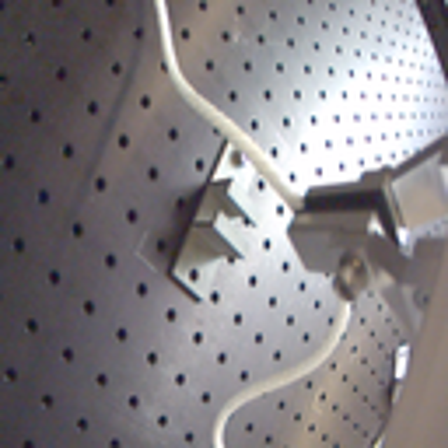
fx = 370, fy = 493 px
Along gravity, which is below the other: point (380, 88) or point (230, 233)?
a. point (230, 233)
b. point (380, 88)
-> b. point (380, 88)
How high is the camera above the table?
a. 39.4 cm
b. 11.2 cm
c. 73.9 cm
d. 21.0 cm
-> d. 21.0 cm
